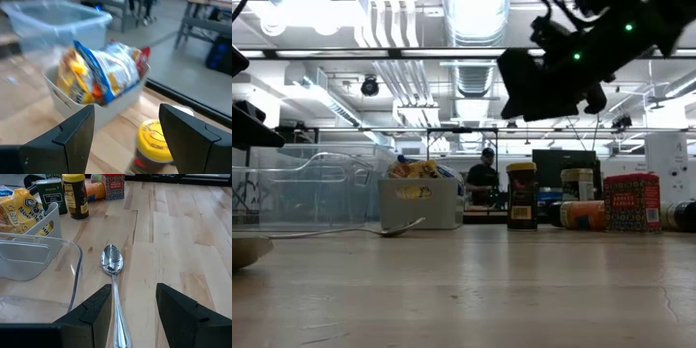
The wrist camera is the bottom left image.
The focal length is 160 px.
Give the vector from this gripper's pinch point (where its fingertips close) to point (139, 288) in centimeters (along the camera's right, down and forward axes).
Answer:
(2.3, 2.3, 13.8)

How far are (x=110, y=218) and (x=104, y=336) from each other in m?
0.365

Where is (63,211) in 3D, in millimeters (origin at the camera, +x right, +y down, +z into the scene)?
(-144, -133, 429)

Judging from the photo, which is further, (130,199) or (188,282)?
(130,199)

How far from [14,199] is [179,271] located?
0.285m

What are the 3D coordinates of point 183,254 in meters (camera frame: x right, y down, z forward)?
(0.135, -0.013, 0.307)

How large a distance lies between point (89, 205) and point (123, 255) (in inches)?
9.81

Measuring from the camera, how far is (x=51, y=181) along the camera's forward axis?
38.4 cm

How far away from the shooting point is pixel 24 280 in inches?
10.22

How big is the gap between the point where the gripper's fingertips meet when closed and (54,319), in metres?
0.151

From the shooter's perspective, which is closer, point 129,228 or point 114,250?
point 114,250

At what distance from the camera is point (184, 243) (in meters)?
0.334

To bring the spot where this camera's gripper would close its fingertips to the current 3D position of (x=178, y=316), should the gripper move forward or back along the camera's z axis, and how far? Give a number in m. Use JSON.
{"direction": "back", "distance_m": 0.036}

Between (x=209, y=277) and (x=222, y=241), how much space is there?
0.132 meters

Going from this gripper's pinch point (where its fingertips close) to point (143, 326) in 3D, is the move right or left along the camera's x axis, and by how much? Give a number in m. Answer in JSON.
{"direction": "right", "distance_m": 0.023}

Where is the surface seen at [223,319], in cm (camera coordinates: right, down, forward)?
(4.2, 2.3, 5.9)

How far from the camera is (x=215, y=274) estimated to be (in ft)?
0.875

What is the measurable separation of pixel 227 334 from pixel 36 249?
0.752 feet

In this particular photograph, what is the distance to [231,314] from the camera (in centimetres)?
21.1

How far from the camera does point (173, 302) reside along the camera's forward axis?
0.254ft

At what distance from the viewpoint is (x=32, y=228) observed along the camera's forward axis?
0.235m

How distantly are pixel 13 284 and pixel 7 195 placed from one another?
0.141 m

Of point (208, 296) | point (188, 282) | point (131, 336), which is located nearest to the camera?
point (131, 336)

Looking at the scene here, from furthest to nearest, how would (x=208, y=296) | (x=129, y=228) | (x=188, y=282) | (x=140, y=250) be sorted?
(x=129, y=228) → (x=140, y=250) → (x=188, y=282) → (x=208, y=296)

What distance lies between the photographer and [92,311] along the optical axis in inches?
2.66

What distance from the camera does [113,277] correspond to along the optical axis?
0.260 meters

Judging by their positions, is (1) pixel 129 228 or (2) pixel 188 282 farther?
(1) pixel 129 228
